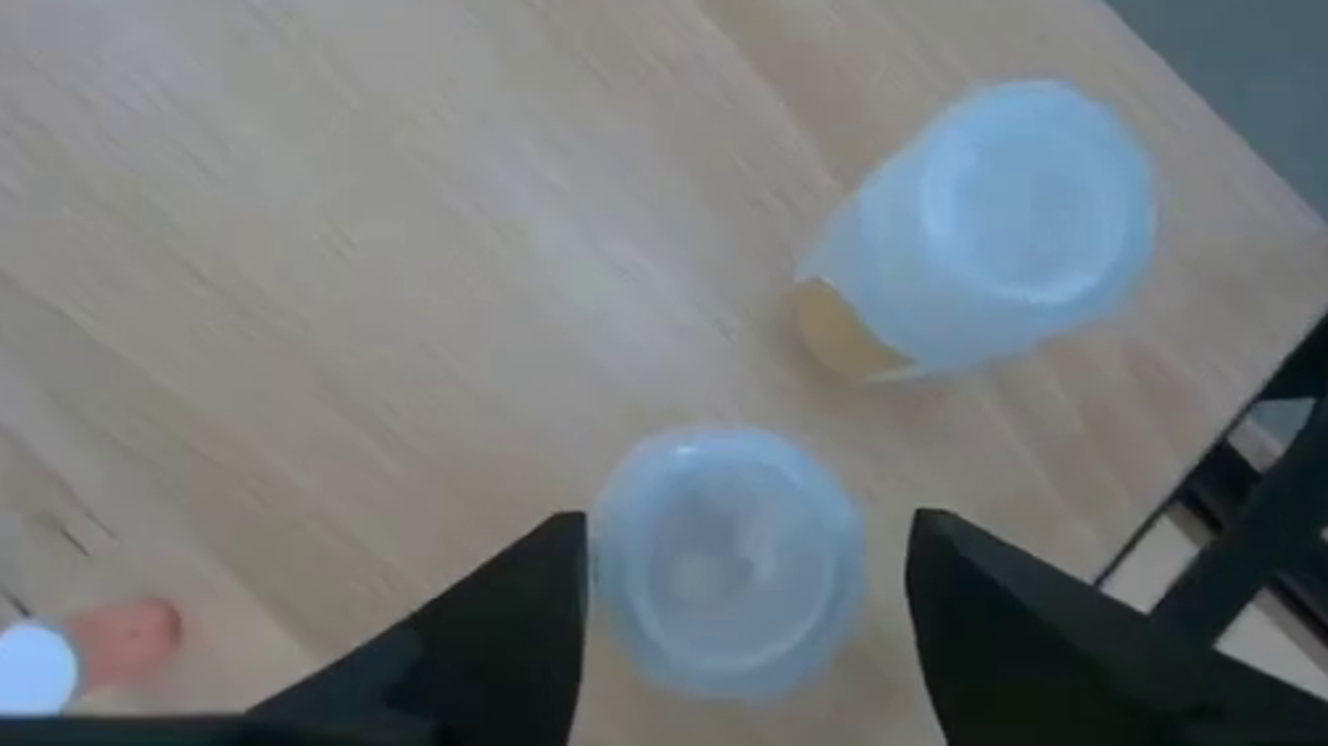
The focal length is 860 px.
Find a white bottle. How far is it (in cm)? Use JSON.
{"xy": [984, 249], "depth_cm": 10.2}
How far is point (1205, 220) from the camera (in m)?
0.172
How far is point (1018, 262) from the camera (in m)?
0.103
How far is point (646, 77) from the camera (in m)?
0.163
